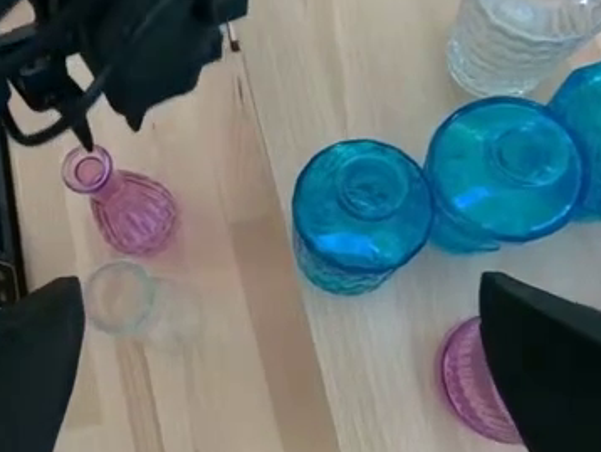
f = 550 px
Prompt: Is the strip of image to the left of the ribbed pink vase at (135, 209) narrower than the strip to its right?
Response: yes

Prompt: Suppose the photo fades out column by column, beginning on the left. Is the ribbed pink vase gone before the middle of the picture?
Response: yes

